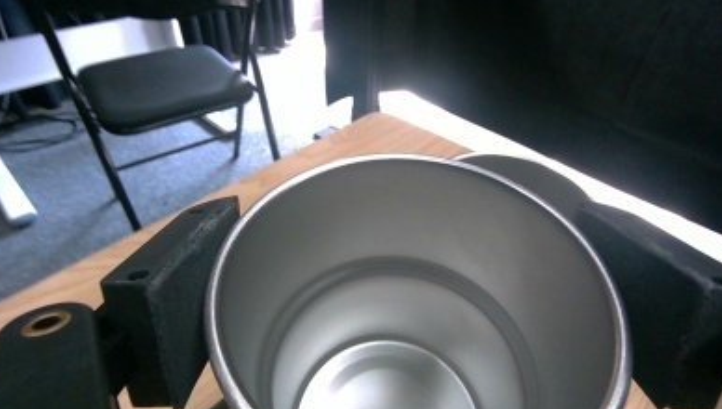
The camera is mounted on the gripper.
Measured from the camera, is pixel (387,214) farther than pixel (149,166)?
No.
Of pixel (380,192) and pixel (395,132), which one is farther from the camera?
pixel (395,132)
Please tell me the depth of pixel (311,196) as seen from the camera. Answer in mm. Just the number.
91
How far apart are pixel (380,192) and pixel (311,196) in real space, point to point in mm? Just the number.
17
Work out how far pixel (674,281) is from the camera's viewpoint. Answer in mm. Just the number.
69
